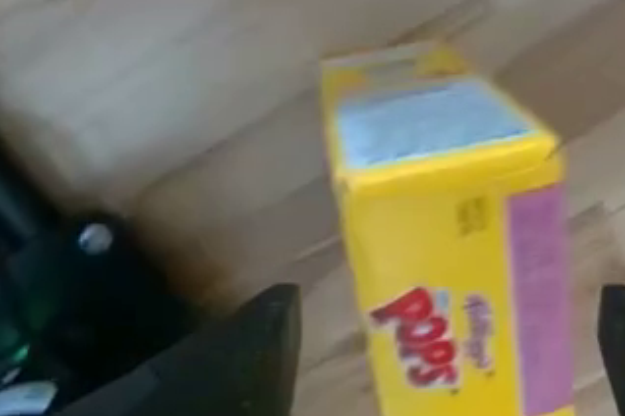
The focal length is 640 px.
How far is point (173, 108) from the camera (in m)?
0.224
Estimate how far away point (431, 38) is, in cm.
22.6
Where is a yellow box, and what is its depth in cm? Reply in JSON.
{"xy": [447, 161], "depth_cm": 11.2}
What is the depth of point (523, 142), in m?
0.116
